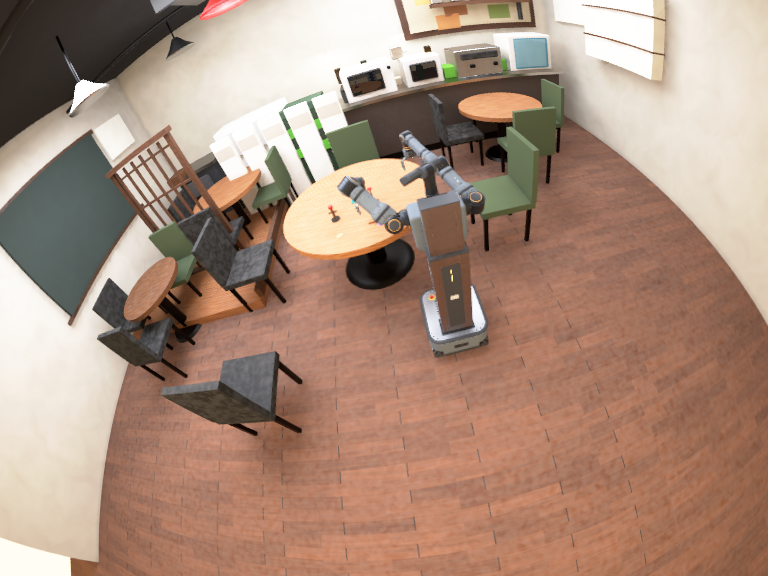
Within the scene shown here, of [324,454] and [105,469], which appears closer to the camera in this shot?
[324,454]

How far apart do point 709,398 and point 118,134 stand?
7.513 metres

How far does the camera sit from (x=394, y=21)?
128.41 inches

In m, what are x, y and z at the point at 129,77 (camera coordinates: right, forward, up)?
(-4.271, 2.964, 3.533)

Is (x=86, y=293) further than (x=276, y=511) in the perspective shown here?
Yes

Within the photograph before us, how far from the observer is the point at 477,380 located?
1927 millimetres

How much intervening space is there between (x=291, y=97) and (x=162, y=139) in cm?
253.3

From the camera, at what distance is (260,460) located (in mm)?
1905

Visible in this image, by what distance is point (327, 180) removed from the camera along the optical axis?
265.3cm

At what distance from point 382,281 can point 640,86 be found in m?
3.844

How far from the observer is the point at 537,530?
120.6 cm

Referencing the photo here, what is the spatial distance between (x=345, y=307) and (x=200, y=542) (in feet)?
7.947

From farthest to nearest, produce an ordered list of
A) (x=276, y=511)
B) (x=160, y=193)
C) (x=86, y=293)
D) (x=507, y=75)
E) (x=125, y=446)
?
(x=160, y=193) → (x=507, y=75) → (x=86, y=293) → (x=125, y=446) → (x=276, y=511)

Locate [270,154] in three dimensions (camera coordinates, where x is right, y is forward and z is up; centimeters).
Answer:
(-130.8, 313.0, 153.8)

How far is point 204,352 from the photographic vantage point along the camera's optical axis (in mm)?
2737

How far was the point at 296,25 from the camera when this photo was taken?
10.303 feet

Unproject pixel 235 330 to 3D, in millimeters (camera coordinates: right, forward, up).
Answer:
(-1494, 2811, -428)

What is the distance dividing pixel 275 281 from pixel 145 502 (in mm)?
2734

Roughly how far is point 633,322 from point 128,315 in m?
4.546

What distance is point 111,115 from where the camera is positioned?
293.1 cm

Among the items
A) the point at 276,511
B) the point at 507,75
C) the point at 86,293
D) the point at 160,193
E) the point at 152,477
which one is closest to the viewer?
the point at 276,511

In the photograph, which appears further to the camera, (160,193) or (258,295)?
(160,193)

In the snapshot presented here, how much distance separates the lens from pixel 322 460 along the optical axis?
5.995 feet
